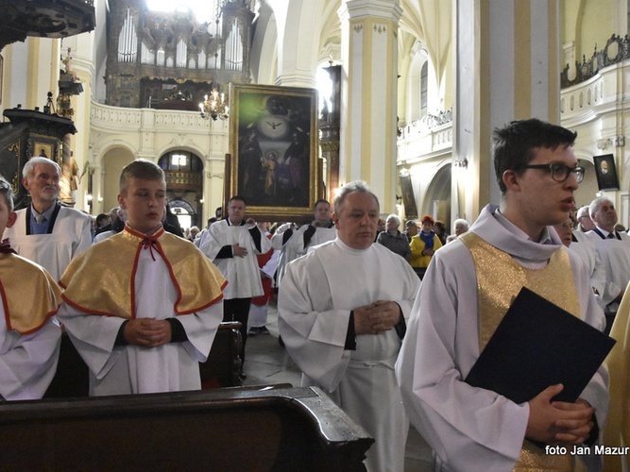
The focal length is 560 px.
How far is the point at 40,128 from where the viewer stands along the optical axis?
298 inches

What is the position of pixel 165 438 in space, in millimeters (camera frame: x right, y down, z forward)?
(-461, 627, 1727)

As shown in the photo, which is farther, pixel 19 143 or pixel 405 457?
pixel 19 143

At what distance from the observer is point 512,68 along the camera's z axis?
18.8 ft

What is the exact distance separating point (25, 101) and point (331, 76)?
6.55 metres

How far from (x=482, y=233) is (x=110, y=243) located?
5.35 feet

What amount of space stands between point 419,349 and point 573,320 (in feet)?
1.39

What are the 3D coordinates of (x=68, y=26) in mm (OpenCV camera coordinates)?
(-3295, -2798, 7490)

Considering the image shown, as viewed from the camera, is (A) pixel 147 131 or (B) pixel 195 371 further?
(A) pixel 147 131

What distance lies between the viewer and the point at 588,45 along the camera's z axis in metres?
15.5

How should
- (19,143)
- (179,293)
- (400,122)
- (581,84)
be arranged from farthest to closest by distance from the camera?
(400,122) > (581,84) > (19,143) > (179,293)

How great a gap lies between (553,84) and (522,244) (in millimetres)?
4697

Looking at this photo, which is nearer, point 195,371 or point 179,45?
point 195,371

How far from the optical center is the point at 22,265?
2244 mm

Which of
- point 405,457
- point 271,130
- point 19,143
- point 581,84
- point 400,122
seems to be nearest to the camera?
point 405,457

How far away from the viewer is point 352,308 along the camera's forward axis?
9.18ft

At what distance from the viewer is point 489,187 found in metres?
5.91

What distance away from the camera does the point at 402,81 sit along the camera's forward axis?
24.0m

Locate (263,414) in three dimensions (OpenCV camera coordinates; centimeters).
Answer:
(-17, 57, 178)

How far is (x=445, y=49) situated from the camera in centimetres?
1867

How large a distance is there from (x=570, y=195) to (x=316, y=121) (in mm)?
8642

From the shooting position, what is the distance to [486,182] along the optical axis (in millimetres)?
5933

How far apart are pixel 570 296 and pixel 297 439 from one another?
99 cm
